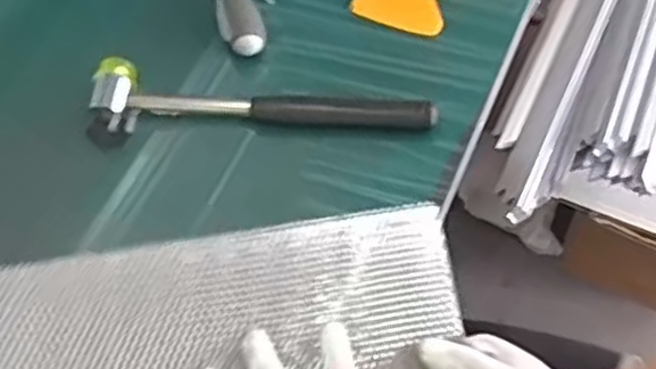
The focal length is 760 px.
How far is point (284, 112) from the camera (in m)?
0.54
